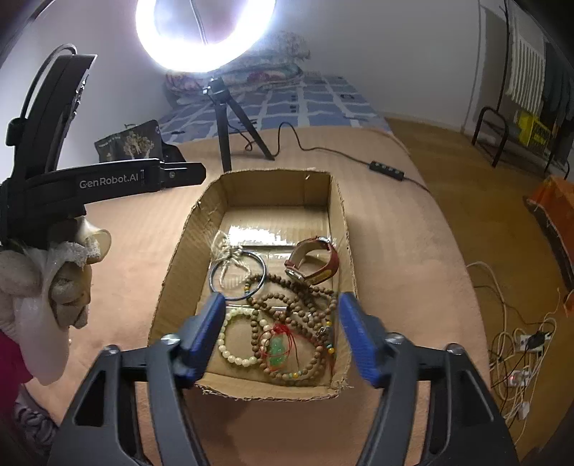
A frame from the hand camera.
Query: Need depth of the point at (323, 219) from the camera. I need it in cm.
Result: Roughly 30.0 centimetres.
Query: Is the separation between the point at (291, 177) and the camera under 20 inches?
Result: Yes
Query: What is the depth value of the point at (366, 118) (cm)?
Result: It's about 58.6 centimetres away.
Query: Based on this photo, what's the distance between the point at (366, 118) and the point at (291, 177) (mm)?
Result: Roughly 486 millimetres.
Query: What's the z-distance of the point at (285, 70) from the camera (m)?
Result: 0.843 metres.
